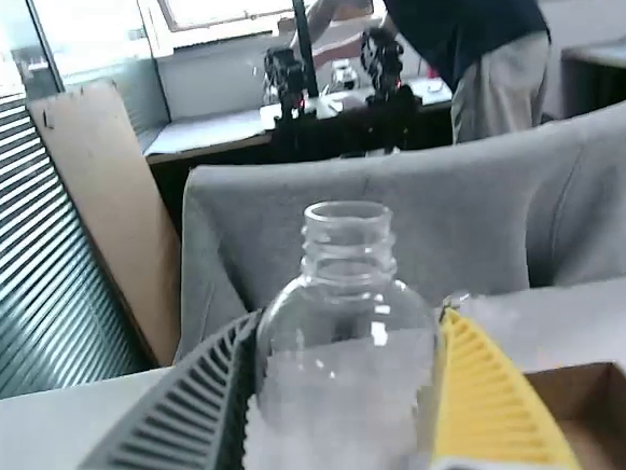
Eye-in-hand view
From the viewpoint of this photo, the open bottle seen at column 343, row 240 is one hundred four millimetres away.
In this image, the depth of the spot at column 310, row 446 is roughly one hundred two millimetres.
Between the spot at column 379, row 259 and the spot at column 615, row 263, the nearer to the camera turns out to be the spot at column 379, row 259.
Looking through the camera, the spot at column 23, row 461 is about four hundred thirty-nine millimetres away.
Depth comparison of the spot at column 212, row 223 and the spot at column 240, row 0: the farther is the spot at column 240, row 0.
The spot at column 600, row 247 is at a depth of five hundred forty-four millimetres.
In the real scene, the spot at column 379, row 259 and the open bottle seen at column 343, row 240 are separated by nine millimetres, point to point.
